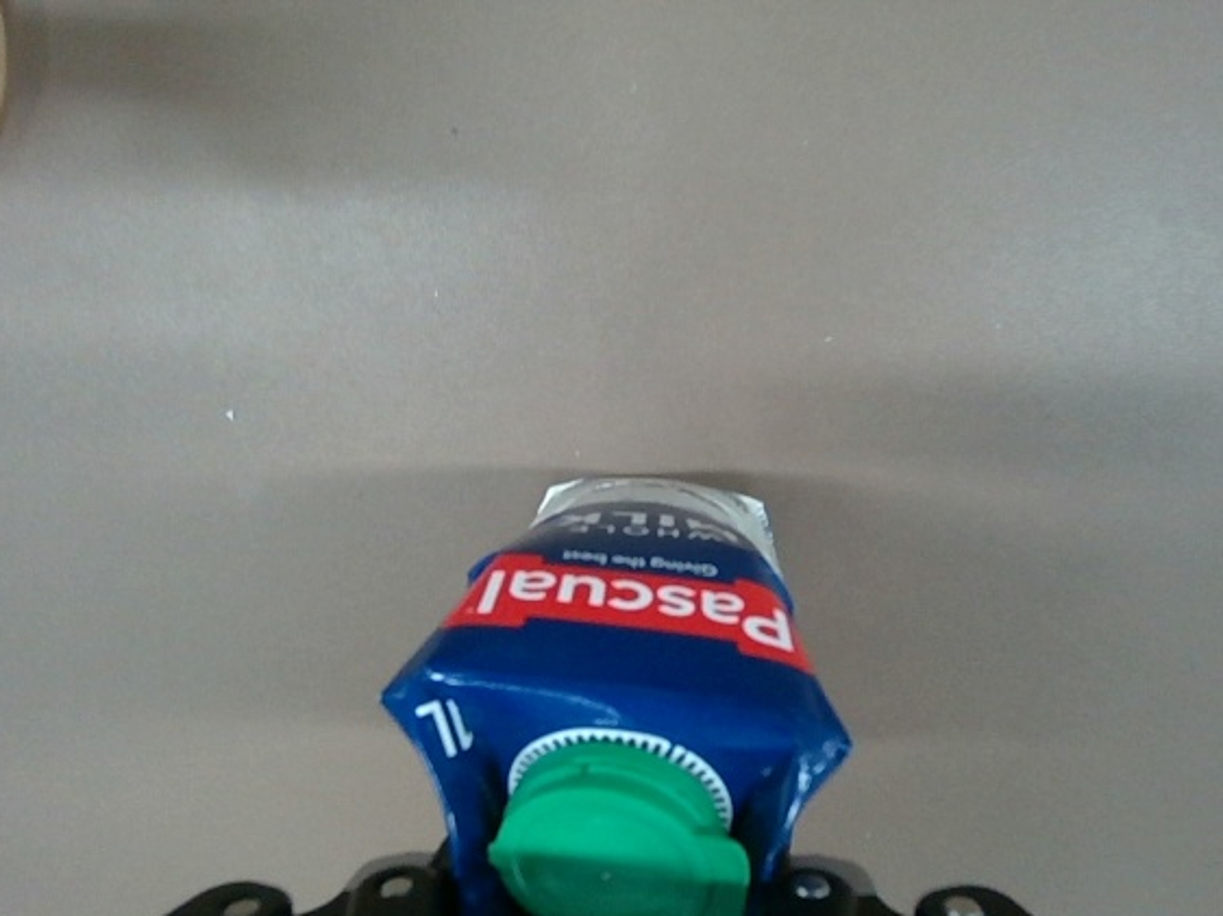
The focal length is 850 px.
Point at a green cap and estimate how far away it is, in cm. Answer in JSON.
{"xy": [612, 849], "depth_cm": 10.7}
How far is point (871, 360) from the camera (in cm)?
28.8
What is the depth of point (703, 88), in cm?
26.8
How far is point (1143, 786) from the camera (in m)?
0.325
